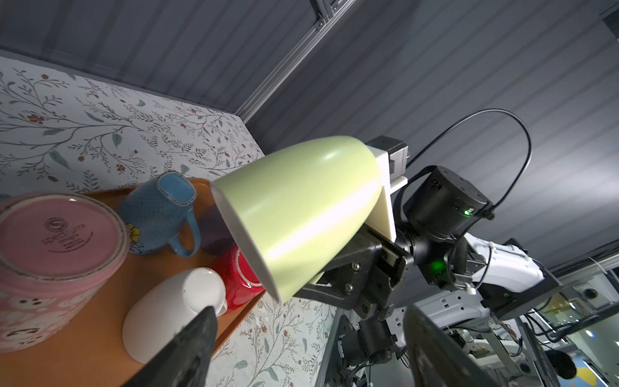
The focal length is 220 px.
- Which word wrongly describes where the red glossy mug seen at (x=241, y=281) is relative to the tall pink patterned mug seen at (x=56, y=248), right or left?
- left
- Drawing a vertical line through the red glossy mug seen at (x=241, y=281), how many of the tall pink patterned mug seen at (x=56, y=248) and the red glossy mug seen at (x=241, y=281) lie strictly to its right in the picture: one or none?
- none
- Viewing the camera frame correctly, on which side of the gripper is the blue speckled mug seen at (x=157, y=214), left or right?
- left
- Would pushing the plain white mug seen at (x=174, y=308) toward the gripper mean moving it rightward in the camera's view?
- yes
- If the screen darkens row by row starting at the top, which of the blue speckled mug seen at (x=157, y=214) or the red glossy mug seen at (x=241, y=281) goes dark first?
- the blue speckled mug
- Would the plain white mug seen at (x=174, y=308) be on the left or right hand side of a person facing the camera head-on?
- right
